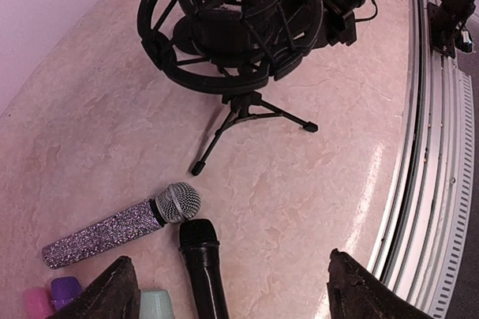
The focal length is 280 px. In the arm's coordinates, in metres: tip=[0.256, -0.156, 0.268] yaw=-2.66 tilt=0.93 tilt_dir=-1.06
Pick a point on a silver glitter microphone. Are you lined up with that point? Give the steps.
Silver glitter microphone: at (177, 204)
Going straight down, the gripper lands at: (241, 266)
Gap right in the picture: about -0.074 m
Gap up in the picture: about 0.072 m
Picture right, in the arm's axes = (cos(yaw), sin(yaw)) = (cos(-2.66), sin(-2.66)) = (-0.886, -0.463)
Picture up, in the arm's axes = (-sin(yaw), cos(yaw)) = (0.463, -0.886)
Move = gap right * picture right + gap up * picture up = -0.074 * (-0.886, -0.463) + 0.072 * (0.463, -0.886) = (0.099, -0.030) m
Target = tip + move = (0.256, -0.156) + (0.099, -0.030) = (0.355, -0.186) m
Length of the move = sqrt(0.099^2 + (-0.030)^2) = 0.103 m
Lined up (within 0.02 m)? 0.103 >= 0.02, so no
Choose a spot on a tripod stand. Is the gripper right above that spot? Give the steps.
Tripod stand: at (240, 114)
Going straight down, the gripper lands at: (241, 266)
Gap right in the picture: about 0.004 m
Gap up in the picture: about 0.208 m
Picture right, in the arm's axes = (cos(yaw), sin(yaw)) = (cos(-2.66), sin(-2.66)) = (-0.886, -0.463)
Picture up, in the arm's axes = (-sin(yaw), cos(yaw)) = (0.463, -0.886)
Move = gap right * picture right + gap up * picture up = 0.004 * (-0.886, -0.463) + 0.208 * (0.463, -0.886) = (0.093, -0.186) m
Target = tip + move = (0.256, -0.156) + (0.093, -0.186) = (0.349, -0.342) m
Length of the move = sqrt(0.093^2 + (-0.186)^2) = 0.208 m
Lined up (within 0.02 m)? 0.208 >= 0.02, so no
